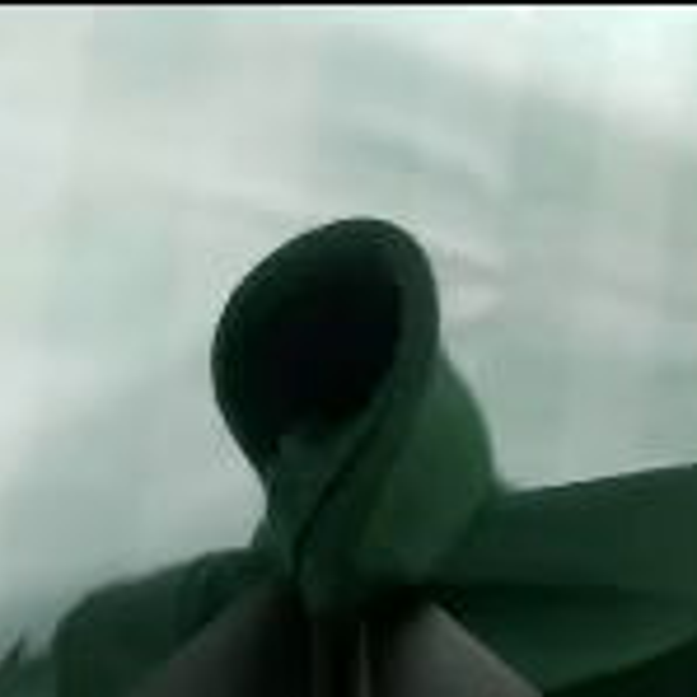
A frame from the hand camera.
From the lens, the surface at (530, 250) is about 41.1 cm away.
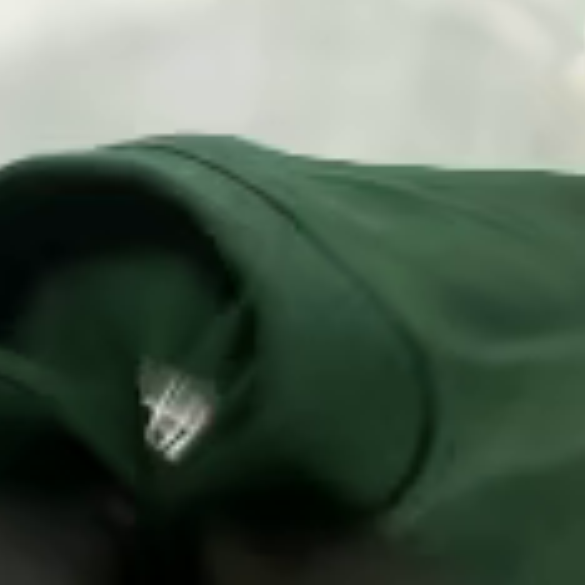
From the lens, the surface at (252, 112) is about 34.9 cm away.
